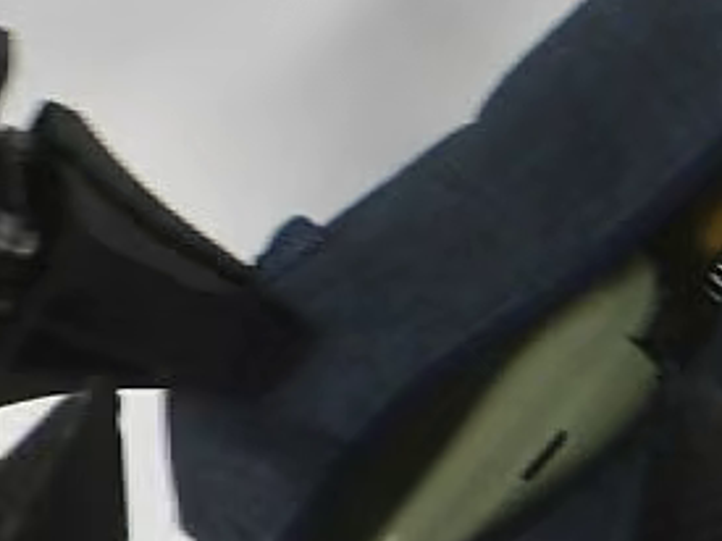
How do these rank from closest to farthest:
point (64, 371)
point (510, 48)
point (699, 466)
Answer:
1. point (699, 466)
2. point (64, 371)
3. point (510, 48)

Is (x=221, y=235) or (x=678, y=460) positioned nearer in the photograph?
(x=678, y=460)

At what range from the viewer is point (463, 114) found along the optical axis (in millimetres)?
500

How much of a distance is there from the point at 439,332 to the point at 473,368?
12 millimetres

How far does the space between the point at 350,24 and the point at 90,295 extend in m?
0.265

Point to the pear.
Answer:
[720, 216]

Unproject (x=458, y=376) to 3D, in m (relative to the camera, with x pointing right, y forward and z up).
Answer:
(0.022, 0.298, -0.024)

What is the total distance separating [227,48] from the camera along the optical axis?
0.530 m

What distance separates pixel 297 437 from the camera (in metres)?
0.302

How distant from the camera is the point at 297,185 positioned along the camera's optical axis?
509 mm

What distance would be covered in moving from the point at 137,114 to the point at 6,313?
26.5 centimetres

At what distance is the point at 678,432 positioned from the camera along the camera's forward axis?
10.7 centimetres

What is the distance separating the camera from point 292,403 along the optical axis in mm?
305

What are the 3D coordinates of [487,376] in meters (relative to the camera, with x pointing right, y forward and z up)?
(0.029, 0.298, -0.024)

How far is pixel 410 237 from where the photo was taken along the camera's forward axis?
12.23 inches

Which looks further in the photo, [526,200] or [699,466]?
[526,200]

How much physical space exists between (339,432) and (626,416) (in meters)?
0.065

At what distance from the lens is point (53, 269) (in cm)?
27.7
